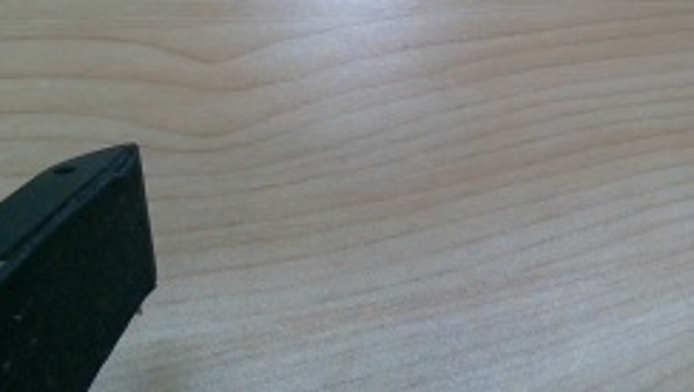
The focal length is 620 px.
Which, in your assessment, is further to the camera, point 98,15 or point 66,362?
point 98,15

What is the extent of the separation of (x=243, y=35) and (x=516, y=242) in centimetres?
9.0

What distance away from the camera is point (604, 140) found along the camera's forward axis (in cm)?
15.9

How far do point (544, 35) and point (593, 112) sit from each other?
3.2 cm

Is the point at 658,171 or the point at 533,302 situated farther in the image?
the point at 658,171

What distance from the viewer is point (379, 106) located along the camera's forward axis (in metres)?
0.157

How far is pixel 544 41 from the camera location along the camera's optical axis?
0.180m

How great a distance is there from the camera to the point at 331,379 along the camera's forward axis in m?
0.116

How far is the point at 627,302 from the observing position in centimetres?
13.1

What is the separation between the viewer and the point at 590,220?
5.63 inches

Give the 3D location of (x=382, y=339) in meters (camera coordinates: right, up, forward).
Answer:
(0.007, -0.028, 0.121)

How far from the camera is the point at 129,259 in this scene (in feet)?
0.284

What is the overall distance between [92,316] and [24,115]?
3.31 inches

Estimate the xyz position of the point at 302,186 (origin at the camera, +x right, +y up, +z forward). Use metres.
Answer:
(-0.010, 0.002, 0.140)

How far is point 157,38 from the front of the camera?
0.531 ft

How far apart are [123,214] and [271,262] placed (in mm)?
47

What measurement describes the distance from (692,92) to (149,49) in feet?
0.504

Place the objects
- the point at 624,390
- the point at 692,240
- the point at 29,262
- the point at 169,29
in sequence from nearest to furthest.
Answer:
the point at 29,262 < the point at 624,390 < the point at 692,240 < the point at 169,29

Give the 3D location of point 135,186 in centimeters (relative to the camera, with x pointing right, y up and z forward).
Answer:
(-2.9, 0.1, 8.7)

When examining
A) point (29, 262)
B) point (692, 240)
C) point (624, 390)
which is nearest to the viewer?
point (29, 262)

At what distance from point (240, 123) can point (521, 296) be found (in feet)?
0.248

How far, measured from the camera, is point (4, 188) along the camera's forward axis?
5.19 inches

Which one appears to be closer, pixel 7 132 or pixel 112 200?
pixel 112 200
